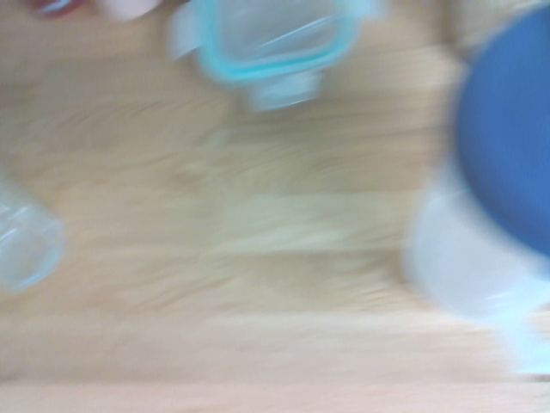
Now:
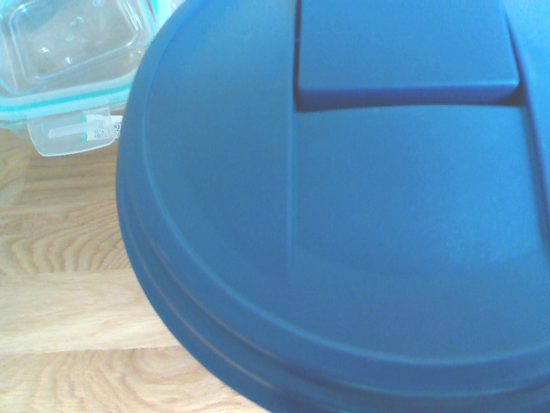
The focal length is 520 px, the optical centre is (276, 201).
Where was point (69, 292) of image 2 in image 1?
[275, 209]
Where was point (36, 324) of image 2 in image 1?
[255, 230]
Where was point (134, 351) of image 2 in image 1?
[328, 252]
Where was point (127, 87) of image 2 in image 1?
[329, 53]
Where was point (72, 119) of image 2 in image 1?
[284, 78]
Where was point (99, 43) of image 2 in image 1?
[299, 16]
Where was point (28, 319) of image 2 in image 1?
[248, 226]
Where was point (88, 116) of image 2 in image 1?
[298, 77]
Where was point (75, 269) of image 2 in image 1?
[276, 192]
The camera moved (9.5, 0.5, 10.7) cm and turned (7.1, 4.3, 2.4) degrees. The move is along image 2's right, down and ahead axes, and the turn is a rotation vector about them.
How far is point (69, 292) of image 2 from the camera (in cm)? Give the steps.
In image 1: (275, 209)
Lens distortion: small
Without the rotation = (275, 209) rotated by (-7.1, -4.3, -2.4) degrees = (237, 275)
Shift in x = 237 - 69 = 168 px
Pixels from centre = 237 - 276 = -39 px
Depth = (focal length * move right - pixels from centre * move ahead) / shift = (520 * 9.5 - (-39) * 10.7) / 168 = (4940 - (-417.3)) / 168 = 5357.3 / 168 = 31.9 cm
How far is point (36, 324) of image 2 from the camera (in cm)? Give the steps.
In image 1: (255, 230)
Lens distortion: small
Without the rotation = (255, 230) rotated by (-7.1, -4.3, -2.4) degrees = (218, 298)
Shift in x = 218 - 36 = 182 px
Pixels from centre = 218 - 276 = -58 px
Depth = (focal length * move right - pixels from centre * move ahead) / shift = (520 * 9.5 - (-58) * 10.7) / 182 = (4940 - (-620.6)) / 182 = 5560.6 / 182 = 30.6 cm
